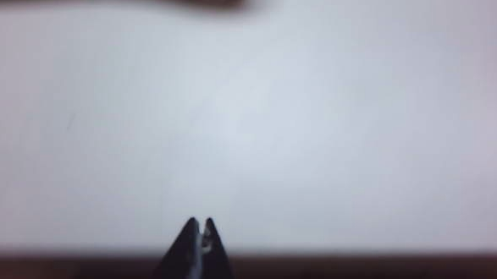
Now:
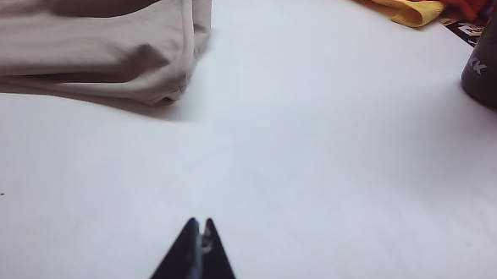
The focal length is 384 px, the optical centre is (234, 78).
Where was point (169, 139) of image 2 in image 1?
[244, 34]
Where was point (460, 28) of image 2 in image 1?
out of view
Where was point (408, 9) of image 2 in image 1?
out of view
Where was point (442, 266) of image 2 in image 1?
out of view
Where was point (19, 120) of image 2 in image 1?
[82, 26]
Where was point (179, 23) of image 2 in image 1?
out of view
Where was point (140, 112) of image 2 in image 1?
[207, 4]
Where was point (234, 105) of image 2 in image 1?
out of view
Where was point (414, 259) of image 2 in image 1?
out of view
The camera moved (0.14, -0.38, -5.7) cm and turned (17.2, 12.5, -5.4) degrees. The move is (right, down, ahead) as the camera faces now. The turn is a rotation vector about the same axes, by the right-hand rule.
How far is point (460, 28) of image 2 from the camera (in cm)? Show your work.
Same point in image 1: out of view, so can't triangulate
Depth ≈ 55.7 cm
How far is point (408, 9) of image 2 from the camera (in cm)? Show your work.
Same point in image 1: out of view, so can't triangulate
Depth ≈ 55.6 cm
